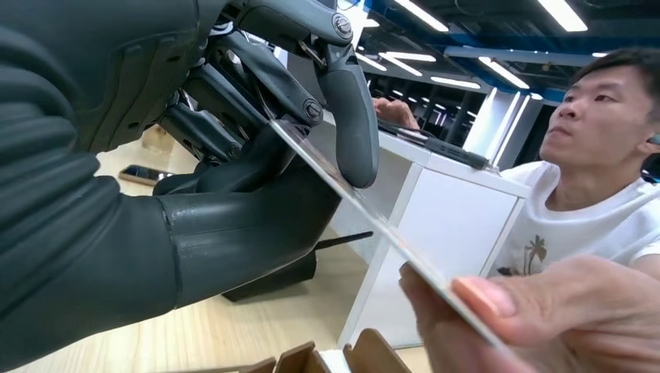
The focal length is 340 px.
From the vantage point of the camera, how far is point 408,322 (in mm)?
408

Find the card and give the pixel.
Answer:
[374, 221]

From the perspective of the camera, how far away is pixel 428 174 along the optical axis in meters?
0.33
